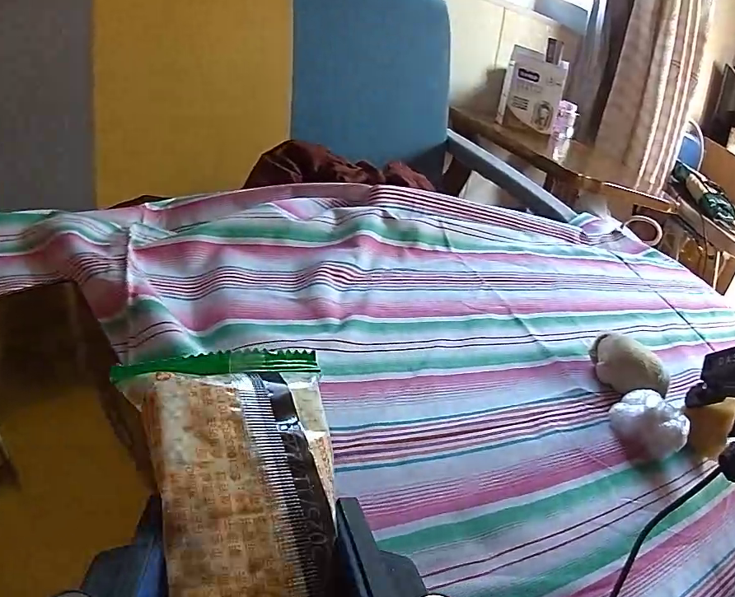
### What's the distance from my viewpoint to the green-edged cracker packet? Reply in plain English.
Approximately 0.090 m.

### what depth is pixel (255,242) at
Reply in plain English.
Around 0.445 m.

